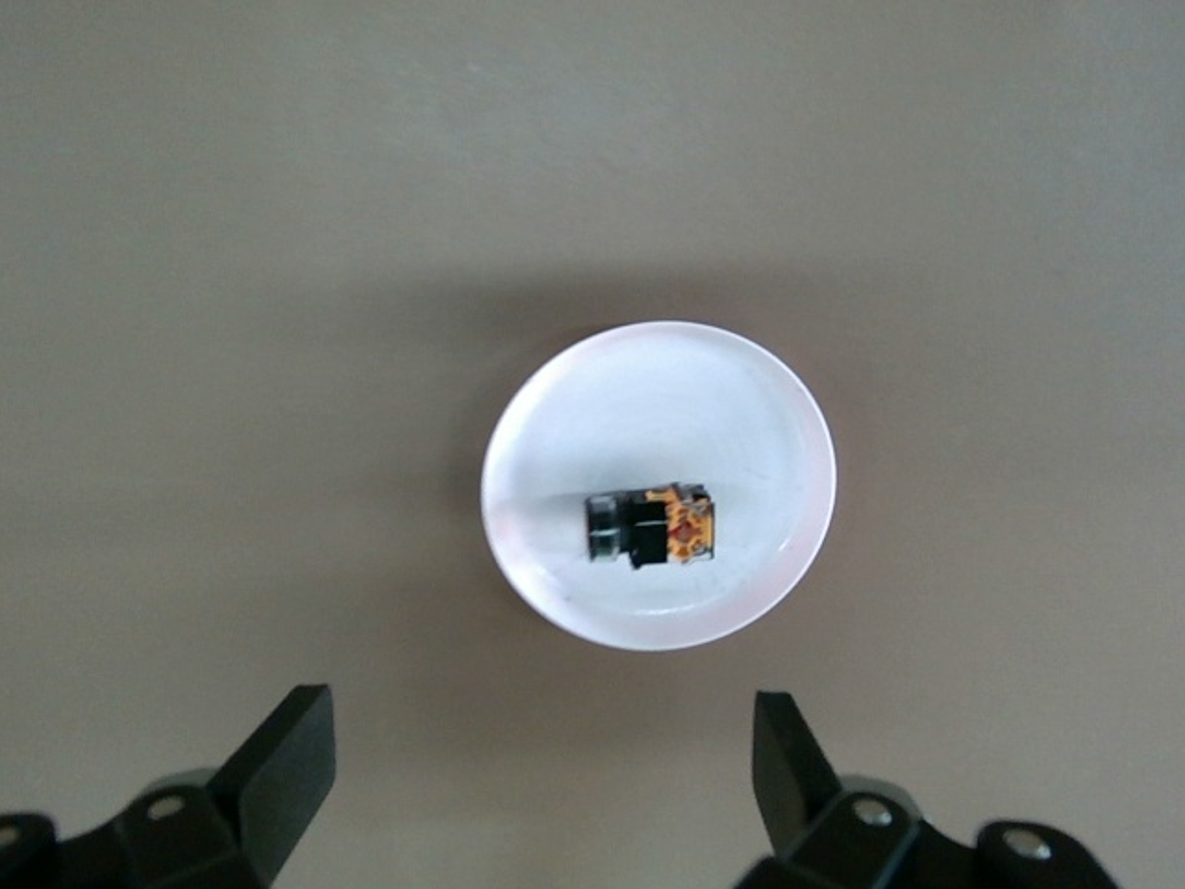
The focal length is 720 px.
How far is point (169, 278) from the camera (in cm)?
34.6
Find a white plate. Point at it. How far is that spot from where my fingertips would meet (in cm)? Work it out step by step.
Where the fingertips would meet: at (549, 708), depth ≈ 16.4 cm
White plate: at (660, 402), depth ≈ 37.7 cm
Forward = object depth − fingertip depth = 37.7 − 16.4 = 21.3 cm
Right of the fingertips ≈ 4.4 cm
Down from the fingertips ≈ -8.3 cm
Straight-line distance = √(forward² + right² + down²) = √(21.3² + 4.4² + (-8.3)²) = 23.3 cm
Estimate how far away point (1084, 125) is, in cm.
34.3
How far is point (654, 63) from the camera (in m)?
0.326
